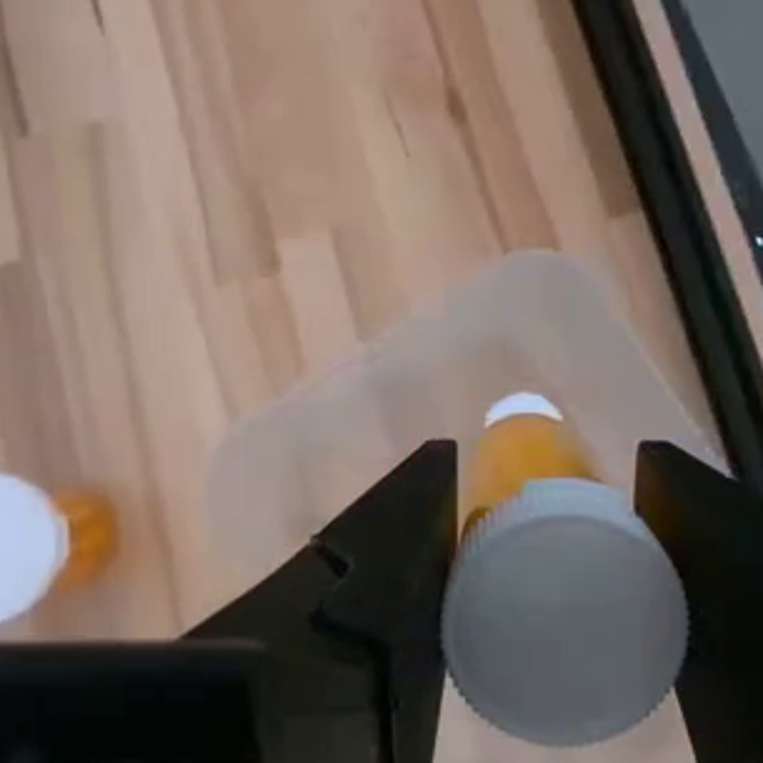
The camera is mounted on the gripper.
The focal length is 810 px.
> From this photo, how wide is the white cap at (566, 594) in inches?
1.0 inches
> Guess how far the white cap at (566, 594) is from the lens. (Unit: inches)
3.3 inches
